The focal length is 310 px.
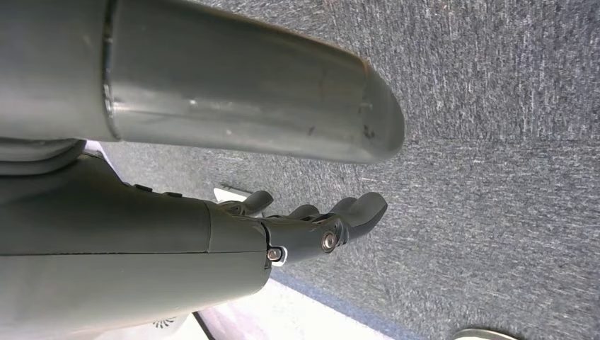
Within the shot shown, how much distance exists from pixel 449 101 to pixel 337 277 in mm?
889

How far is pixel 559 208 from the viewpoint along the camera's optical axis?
60.0 centimetres

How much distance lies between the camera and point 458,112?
625 millimetres

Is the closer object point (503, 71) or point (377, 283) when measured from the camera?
point (503, 71)

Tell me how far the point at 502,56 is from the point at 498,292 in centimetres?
60.9

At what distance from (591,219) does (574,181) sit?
8.6 cm

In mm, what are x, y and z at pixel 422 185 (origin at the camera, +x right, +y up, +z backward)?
(316, -29, -775)

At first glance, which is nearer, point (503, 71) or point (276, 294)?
point (503, 71)

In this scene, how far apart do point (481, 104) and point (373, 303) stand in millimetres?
904

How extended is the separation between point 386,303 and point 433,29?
37.87 inches

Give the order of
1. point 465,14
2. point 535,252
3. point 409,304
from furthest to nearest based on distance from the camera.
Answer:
point 409,304 > point 535,252 > point 465,14

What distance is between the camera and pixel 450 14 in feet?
1.787

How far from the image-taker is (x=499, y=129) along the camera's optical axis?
1.946 ft

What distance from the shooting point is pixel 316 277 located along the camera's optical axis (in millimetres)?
1395

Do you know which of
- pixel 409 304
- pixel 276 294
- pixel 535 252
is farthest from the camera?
pixel 276 294

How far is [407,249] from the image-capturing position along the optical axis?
3.059 ft

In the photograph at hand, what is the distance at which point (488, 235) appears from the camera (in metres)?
0.730

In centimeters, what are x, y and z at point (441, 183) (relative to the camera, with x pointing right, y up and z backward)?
(34.7, -2.4, -73.8)

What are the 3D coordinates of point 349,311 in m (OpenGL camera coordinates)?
(0.226, -0.620, -1.370)

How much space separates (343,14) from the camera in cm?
67.2

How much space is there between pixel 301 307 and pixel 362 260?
735 mm

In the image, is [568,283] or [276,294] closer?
[568,283]

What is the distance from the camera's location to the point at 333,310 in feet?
4.741
